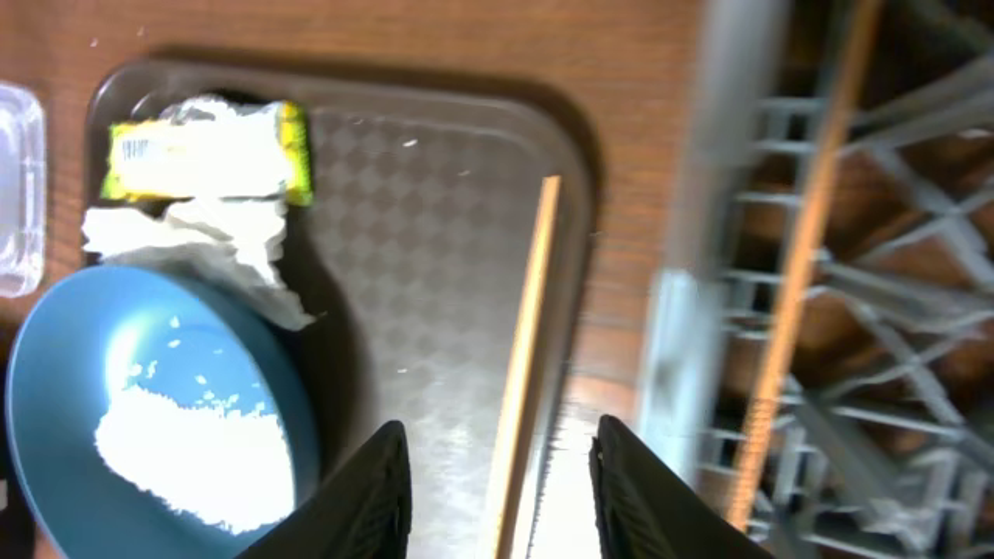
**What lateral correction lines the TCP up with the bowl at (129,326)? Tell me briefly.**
Estimate: 21.7 centimeters left.

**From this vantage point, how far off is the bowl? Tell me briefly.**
The camera is 29.7 centimeters from the bowl.

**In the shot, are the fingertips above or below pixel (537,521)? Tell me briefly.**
The fingertips appear above pixel (537,521) in the shot.

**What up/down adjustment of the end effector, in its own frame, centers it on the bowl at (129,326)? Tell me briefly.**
It's 7.9 centimeters down in the gripper's frame.

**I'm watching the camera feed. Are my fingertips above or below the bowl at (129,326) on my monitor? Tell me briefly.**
In the image, the fingertips are below the bowl at (129,326).

